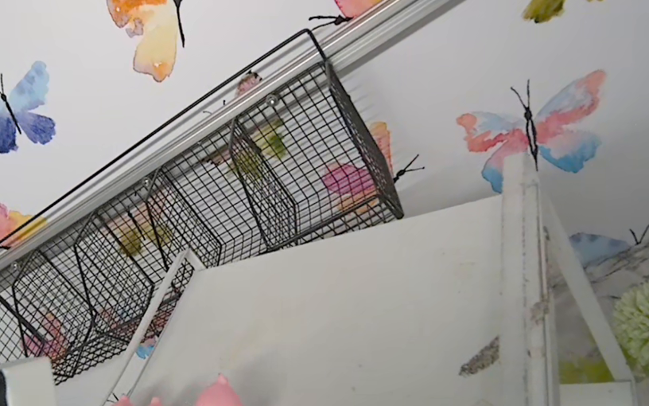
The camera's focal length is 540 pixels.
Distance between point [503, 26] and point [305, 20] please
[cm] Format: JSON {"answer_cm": 19.7}
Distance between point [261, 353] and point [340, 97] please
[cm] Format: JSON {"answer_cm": 27.6}
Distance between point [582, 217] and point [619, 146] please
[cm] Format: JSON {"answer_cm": 8.6}
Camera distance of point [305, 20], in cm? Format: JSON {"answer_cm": 56.5}
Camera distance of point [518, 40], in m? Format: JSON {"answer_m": 0.594}
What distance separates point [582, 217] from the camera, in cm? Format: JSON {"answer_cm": 70.1}
